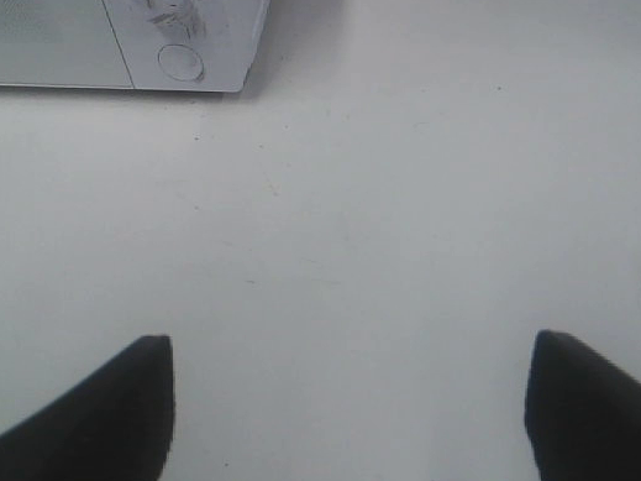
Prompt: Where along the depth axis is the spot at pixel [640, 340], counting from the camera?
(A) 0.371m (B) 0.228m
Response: (A) 0.371m

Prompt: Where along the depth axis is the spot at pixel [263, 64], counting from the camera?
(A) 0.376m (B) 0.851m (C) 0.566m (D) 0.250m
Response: (C) 0.566m

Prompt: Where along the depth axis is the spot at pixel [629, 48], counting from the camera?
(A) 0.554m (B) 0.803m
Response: (A) 0.554m

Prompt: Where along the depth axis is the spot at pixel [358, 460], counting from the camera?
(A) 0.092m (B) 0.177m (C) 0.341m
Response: (C) 0.341m

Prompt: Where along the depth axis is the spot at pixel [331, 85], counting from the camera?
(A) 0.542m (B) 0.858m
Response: (A) 0.542m

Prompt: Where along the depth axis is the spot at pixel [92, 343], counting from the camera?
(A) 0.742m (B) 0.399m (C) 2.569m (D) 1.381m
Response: (B) 0.399m

